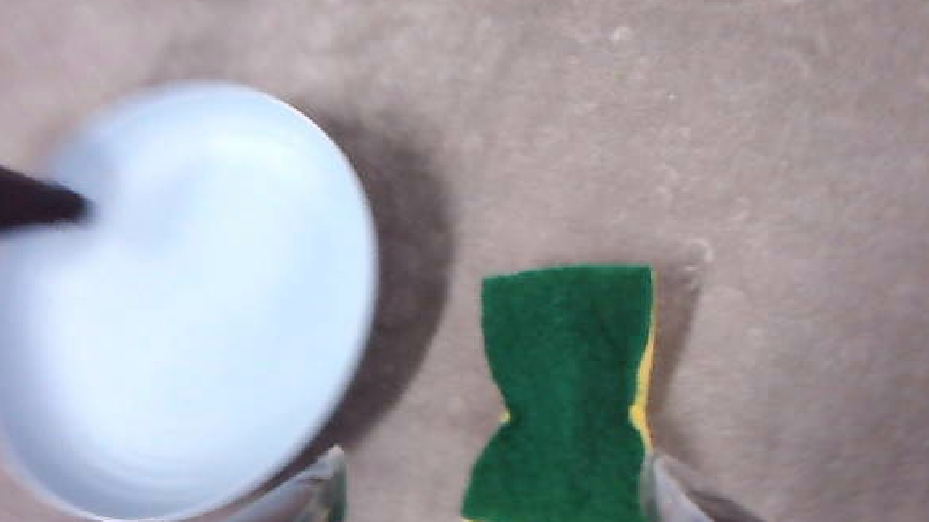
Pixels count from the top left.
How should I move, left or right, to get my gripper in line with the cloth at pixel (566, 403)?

right

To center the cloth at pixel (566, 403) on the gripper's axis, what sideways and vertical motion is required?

right by 2.5 cm, then down by 4.5 cm

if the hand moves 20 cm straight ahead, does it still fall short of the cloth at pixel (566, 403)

no

